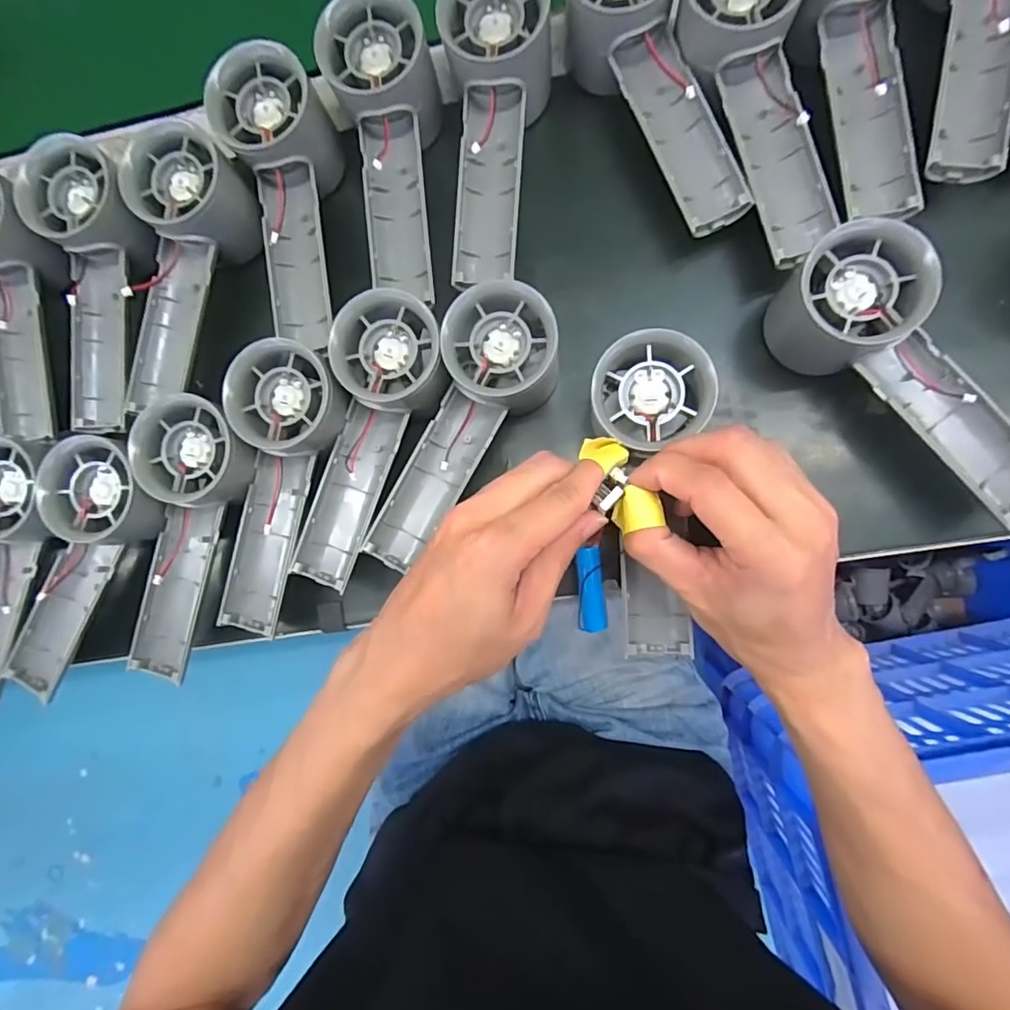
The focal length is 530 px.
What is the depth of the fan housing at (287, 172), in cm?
30.9
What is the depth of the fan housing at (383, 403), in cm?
28.2
